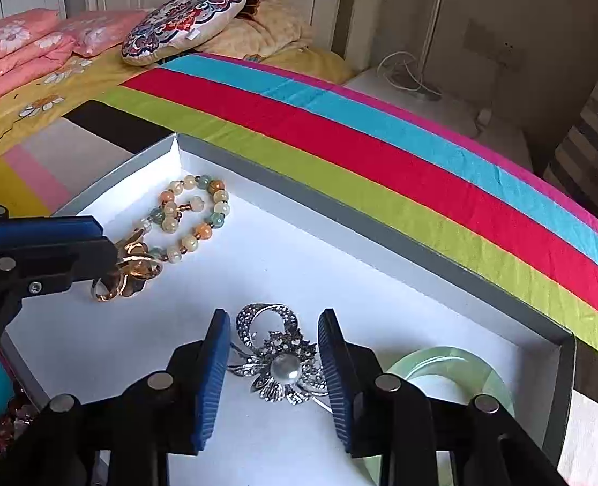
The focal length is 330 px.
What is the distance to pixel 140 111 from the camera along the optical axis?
0.936 feet

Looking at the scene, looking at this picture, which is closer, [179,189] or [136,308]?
[136,308]

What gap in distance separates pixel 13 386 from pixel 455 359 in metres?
0.22

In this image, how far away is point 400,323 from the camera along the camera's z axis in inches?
6.46

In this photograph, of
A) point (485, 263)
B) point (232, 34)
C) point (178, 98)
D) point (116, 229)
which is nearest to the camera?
point (116, 229)

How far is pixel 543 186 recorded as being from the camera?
0.29 metres

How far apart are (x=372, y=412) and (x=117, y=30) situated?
134.8cm

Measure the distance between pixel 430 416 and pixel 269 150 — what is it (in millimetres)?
230

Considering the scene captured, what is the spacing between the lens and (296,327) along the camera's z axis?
0.15 meters

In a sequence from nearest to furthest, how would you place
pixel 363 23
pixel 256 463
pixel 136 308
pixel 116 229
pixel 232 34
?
1. pixel 256 463
2. pixel 136 308
3. pixel 116 229
4. pixel 232 34
5. pixel 363 23

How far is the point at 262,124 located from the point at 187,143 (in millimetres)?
95

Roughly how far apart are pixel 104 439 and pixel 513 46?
1043 millimetres

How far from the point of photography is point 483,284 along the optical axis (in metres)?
0.15

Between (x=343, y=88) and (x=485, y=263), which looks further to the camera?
(x=343, y=88)

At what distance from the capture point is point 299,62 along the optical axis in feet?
2.58

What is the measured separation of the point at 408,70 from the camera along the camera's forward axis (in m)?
0.79

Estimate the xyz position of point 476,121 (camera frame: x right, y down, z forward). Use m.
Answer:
(0.454, -0.302, 0.710)

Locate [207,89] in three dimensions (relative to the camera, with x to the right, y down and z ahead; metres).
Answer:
(-0.098, -0.169, 0.325)

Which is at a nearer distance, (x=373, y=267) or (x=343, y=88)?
(x=373, y=267)

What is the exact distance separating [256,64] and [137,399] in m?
0.42

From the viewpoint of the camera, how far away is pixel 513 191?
274mm

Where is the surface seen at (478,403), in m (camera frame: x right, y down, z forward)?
(0.046, 0.040, 0.067)

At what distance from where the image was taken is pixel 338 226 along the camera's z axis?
184 millimetres
